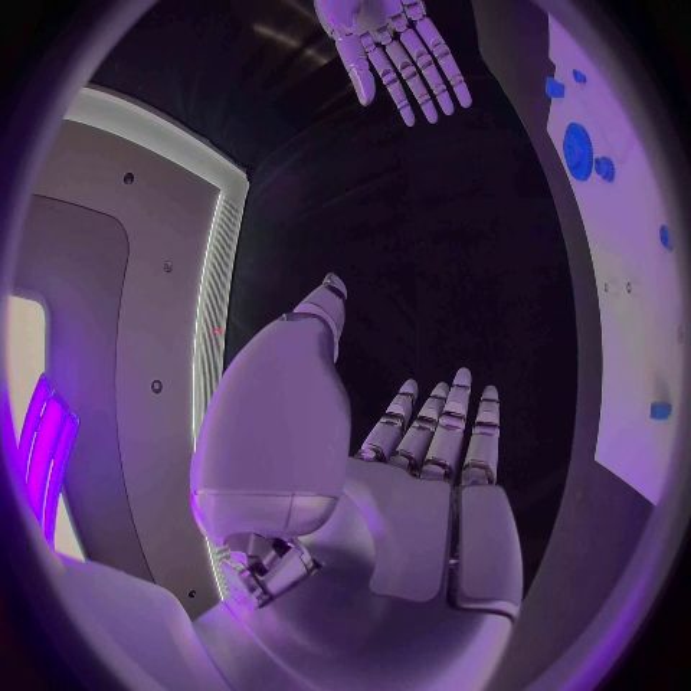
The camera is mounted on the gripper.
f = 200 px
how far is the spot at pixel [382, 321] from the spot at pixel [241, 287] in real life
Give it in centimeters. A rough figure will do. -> 93
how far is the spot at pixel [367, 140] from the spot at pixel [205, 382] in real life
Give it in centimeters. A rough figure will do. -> 139
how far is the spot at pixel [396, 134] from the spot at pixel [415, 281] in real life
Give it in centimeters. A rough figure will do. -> 50
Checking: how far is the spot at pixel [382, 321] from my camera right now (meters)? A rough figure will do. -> 0.58
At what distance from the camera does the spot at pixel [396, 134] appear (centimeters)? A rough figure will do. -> 57
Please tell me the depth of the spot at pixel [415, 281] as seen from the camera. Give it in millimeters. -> 537
